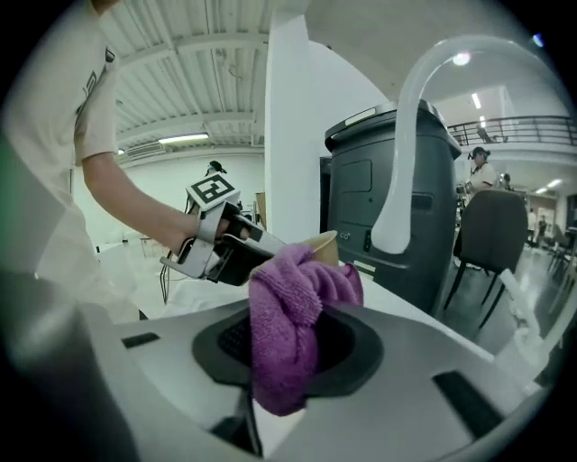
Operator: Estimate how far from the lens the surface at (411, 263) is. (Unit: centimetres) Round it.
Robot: 34 centimetres
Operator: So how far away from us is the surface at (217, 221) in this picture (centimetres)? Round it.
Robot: 16 centimetres
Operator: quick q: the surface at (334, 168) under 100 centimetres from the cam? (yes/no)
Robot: yes
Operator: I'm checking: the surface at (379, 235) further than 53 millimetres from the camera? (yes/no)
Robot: yes
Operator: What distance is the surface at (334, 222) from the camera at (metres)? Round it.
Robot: 0.62 metres
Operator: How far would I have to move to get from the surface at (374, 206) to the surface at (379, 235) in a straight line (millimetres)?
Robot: 426 millimetres
